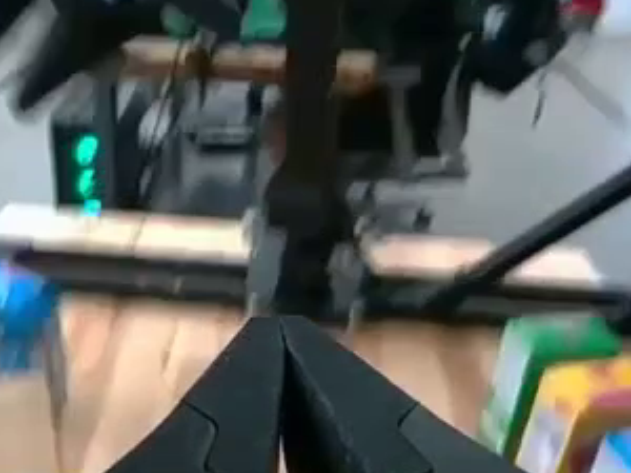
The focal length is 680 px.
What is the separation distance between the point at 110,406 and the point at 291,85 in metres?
0.328

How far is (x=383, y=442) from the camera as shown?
67mm

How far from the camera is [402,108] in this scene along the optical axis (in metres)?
1.942

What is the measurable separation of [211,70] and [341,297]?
3.544ft

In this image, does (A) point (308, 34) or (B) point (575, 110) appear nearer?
(A) point (308, 34)

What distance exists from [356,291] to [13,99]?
0.501m

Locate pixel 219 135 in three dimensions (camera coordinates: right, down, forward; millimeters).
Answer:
(-394, -410, 2741)

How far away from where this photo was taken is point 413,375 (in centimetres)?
67.9

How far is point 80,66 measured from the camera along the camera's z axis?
0.966 ft

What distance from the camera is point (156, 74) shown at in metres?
1.668

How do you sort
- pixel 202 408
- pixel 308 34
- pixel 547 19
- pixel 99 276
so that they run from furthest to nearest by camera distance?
pixel 547 19 → pixel 99 276 → pixel 308 34 → pixel 202 408

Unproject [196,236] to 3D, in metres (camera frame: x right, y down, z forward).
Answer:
(-0.150, 0.000, 0.842)

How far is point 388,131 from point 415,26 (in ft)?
0.982

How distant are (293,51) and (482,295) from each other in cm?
36.2

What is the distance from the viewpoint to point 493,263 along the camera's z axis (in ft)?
2.375

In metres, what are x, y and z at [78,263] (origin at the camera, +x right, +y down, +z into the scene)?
(-0.275, 0.032, 0.762)

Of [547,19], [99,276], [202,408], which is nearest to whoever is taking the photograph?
[202,408]

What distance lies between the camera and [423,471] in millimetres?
62

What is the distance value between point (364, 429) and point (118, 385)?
0.591 meters

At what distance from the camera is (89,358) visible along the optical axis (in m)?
0.644

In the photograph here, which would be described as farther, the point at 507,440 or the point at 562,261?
the point at 562,261

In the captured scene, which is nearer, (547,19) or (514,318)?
(514,318)

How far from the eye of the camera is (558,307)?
788mm
